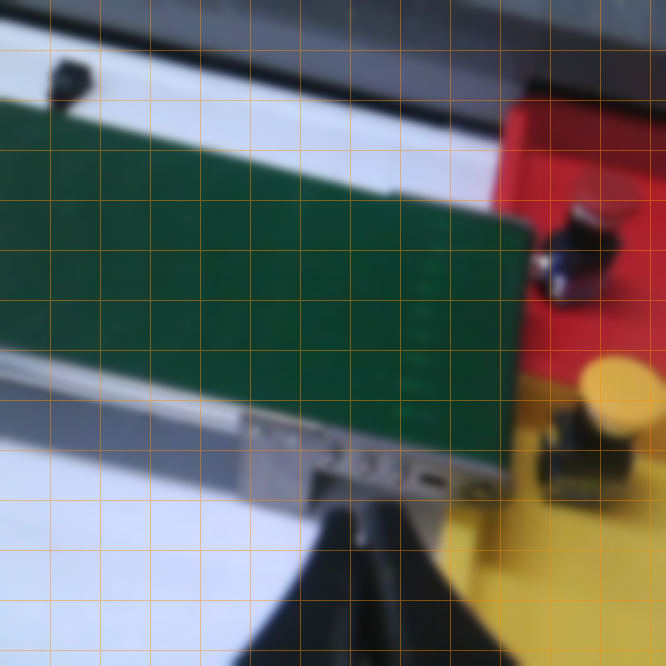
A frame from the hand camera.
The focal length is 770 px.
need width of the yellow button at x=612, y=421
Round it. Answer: ~4 cm.
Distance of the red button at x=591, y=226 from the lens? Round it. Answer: ~41 cm.
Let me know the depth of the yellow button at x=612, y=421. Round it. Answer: ~32 cm.
